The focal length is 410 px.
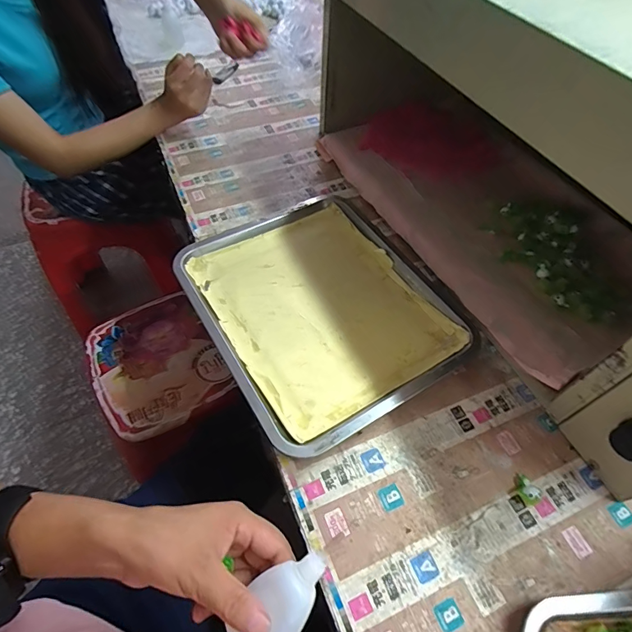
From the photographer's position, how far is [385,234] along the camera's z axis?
1.891 ft

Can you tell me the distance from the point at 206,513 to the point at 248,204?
17.55 inches

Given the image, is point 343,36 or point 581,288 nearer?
point 581,288

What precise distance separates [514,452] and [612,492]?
3.56 inches

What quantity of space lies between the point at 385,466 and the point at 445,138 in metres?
0.566

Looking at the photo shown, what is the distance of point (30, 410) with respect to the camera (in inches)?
45.81

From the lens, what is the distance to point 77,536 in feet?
0.910

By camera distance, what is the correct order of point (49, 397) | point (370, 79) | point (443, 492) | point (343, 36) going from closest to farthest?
point (443, 492)
point (343, 36)
point (370, 79)
point (49, 397)

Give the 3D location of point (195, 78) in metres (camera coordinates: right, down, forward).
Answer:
(-0.192, -0.378, 0.654)

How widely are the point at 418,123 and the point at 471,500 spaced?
0.613 m

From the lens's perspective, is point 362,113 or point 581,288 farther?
point 362,113

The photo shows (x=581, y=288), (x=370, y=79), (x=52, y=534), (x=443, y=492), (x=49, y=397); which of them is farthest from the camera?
(x=49, y=397)

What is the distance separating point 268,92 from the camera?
2.672 ft

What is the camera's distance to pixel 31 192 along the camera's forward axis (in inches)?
40.84

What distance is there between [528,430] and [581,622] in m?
0.158

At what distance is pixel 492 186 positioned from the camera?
61.1cm

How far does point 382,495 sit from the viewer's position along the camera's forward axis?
1.212 ft

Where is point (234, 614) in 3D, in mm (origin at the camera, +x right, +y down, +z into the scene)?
(-52, 191, 258)

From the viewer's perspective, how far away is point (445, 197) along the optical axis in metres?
0.602

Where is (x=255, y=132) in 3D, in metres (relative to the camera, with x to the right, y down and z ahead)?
(-0.109, -0.332, 0.741)

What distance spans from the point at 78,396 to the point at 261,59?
3.345 ft

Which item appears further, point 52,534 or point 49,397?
point 49,397

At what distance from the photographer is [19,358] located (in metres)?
1.274
